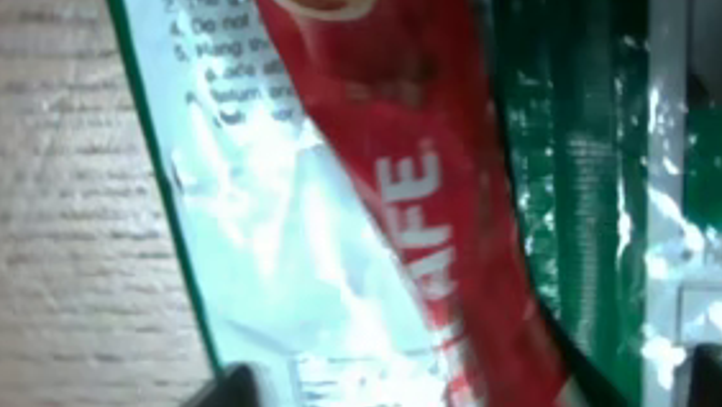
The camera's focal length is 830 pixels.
deeper object, the spot at (341,67) vs the spot at (147,175)	The spot at (147,175)
measured distance the spot at (103,349) to the spot at (505,136)	3 in
viewer distance to the spot at (387,375)	5 in
